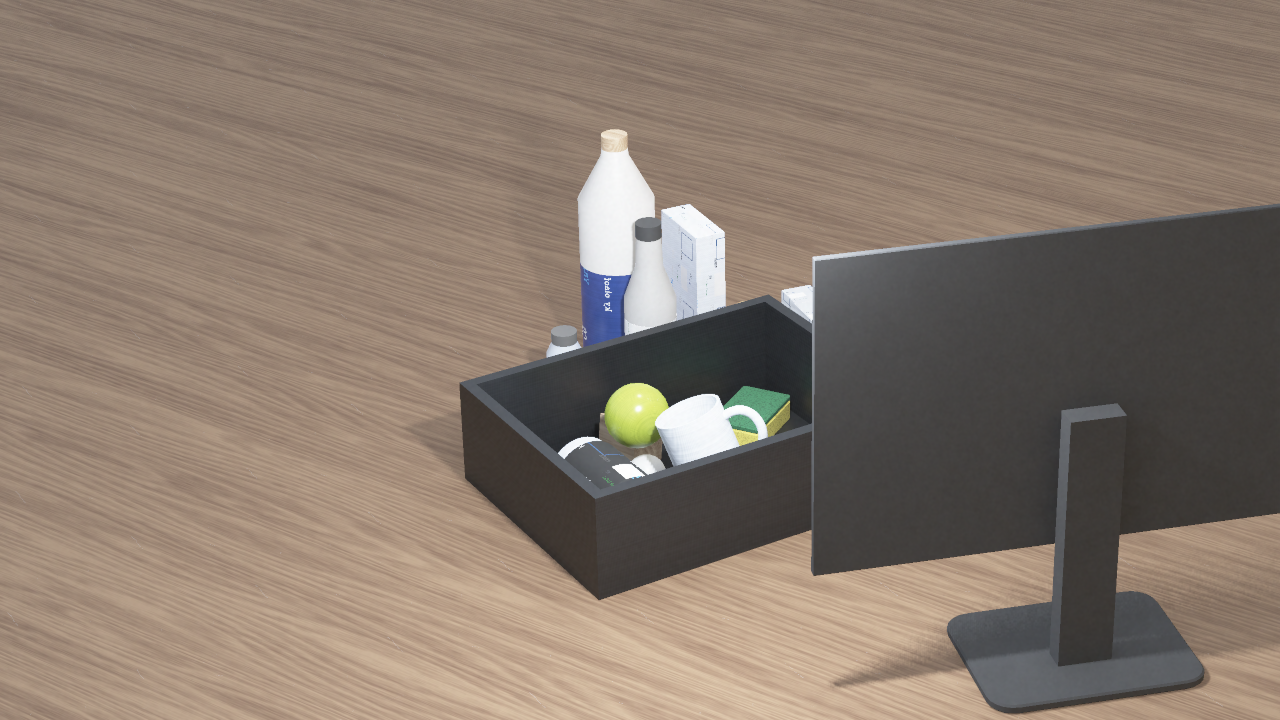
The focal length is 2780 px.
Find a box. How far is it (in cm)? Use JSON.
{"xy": [693, 260], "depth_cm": 324.8}
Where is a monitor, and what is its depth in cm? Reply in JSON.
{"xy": [1049, 426], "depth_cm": 260.5}
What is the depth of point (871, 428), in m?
2.56
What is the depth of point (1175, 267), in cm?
255.6
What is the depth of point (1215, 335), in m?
2.60
